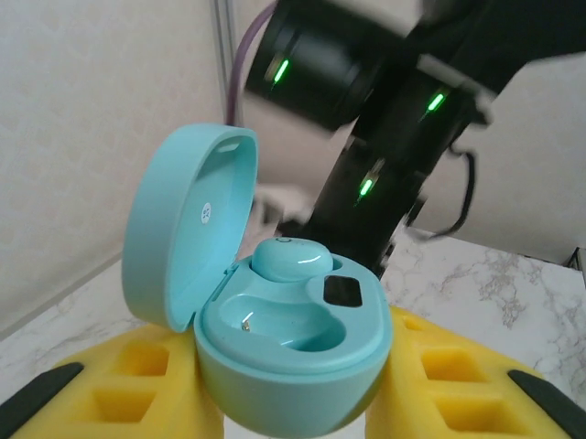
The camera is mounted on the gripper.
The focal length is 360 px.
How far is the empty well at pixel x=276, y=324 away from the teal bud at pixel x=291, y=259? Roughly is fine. 2 cm
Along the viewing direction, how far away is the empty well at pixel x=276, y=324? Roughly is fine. 8 cm
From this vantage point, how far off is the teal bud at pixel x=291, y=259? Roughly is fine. 9 cm
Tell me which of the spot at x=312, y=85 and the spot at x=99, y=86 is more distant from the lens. the spot at x=99, y=86
